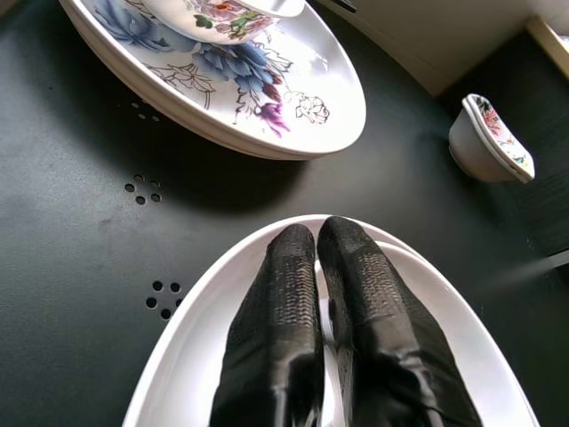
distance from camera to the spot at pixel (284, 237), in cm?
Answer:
Estimated at 8.7 centimeters.
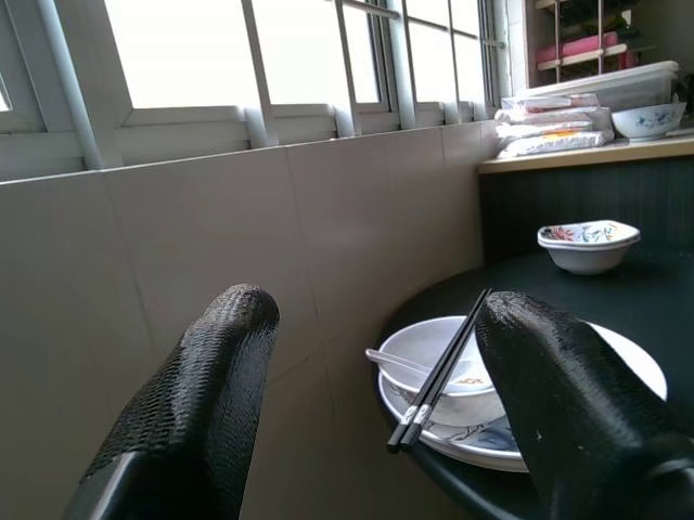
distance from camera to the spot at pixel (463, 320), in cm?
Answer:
Estimated at 46.0 centimeters.
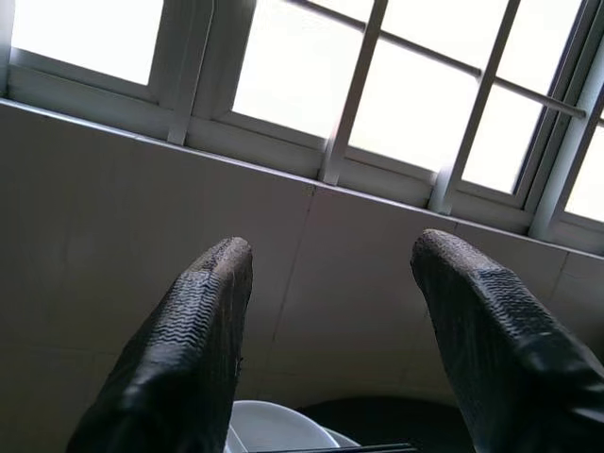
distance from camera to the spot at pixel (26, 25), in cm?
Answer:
Estimated at 40.8 centimeters.
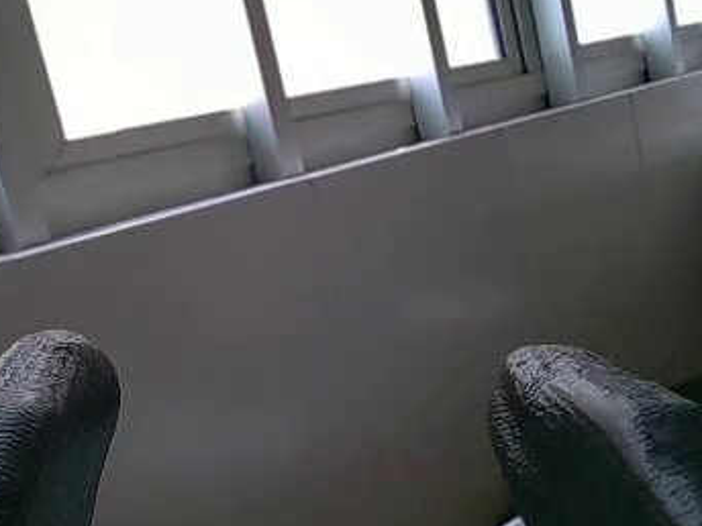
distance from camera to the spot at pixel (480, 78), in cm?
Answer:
Estimated at 80.2 centimeters.
